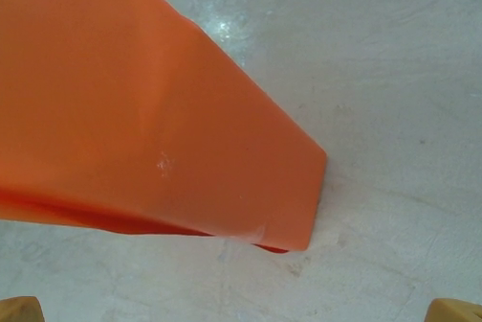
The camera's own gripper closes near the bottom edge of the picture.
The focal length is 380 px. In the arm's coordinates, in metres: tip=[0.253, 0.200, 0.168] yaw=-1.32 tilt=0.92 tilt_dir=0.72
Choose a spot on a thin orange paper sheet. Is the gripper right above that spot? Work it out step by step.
Thin orange paper sheet: pixel (93, 110)
Spot straight below the gripper: (369, 309)
Gap right in the image ≈ -0.027 m
Gap up in the image ≈ 0.052 m
Image right, in the arm's axes = (cos(yaw), sin(yaw)) = (cos(-1.32), sin(-1.32)) = (0.248, -0.969)
Image up, in the arm's axes = (-sin(yaw), cos(yaw)) = (0.969, 0.248)
Move = gap right * image right + gap up * image up = -0.027 * (0.248, -0.969) + 0.052 * (0.969, 0.248) = (0.044, 0.039) m
New position = tip + move = (0.253, 0.200) + (0.044, 0.039) = (0.297, 0.239) m
Length of the move = sqrt(0.044^2 + 0.039^2) = 0.059 m
Lined up (within 0.02 m)? 0.059 >= 0.02, so no
